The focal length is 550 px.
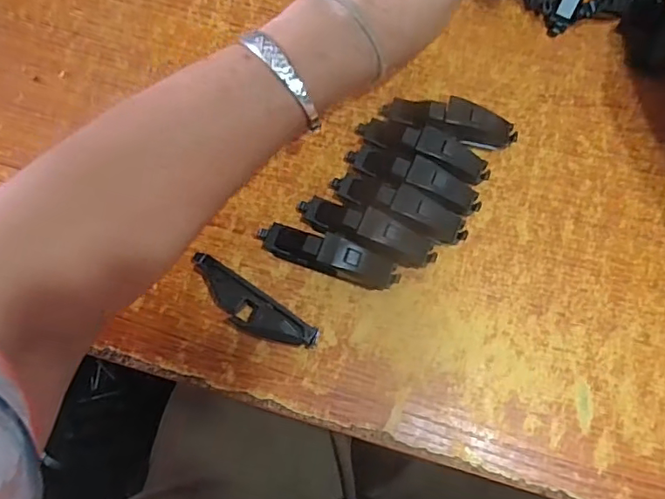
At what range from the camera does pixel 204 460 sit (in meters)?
0.420

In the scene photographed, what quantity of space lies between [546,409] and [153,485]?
0.306m

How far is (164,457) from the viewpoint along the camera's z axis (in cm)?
44.1

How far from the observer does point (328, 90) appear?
0.950 ft

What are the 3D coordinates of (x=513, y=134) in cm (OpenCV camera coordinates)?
(11.1, -7.0, 33.4)

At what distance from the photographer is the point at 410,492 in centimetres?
50.1

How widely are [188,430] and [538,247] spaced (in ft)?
0.977

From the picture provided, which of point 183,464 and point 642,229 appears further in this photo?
point 183,464

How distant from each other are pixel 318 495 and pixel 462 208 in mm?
273

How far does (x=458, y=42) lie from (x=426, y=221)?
0.446ft

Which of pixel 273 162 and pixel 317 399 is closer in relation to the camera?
pixel 317 399

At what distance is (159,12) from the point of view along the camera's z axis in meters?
0.365

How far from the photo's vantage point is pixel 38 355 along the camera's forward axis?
218mm

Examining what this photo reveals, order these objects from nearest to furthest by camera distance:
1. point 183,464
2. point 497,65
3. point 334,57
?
point 334,57, point 497,65, point 183,464

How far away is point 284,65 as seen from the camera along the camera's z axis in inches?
10.78

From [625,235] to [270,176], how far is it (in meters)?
0.217

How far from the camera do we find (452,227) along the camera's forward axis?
0.316 m

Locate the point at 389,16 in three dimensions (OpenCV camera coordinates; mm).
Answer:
(30, -124, 291)

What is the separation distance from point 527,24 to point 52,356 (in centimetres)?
34.7

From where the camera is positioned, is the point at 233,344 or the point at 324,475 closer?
the point at 233,344

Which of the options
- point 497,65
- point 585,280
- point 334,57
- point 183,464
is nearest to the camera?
point 334,57

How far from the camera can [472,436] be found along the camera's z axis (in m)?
0.296

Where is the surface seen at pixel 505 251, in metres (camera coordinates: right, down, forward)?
(0.103, 0.001, 0.325)
